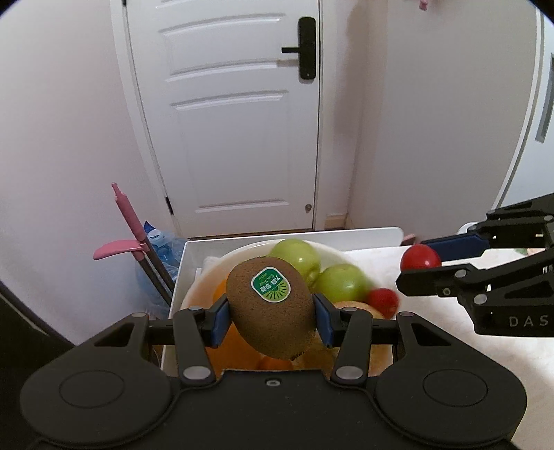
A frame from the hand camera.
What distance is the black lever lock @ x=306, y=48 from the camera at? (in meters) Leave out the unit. 0.781
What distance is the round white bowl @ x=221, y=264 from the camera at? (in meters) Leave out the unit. 0.265
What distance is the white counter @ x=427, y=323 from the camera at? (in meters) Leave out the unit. 0.082
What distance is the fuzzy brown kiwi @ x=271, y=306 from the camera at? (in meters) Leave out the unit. 0.122
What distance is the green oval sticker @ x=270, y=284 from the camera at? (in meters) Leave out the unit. 0.129
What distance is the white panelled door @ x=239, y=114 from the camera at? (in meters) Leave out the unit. 0.983
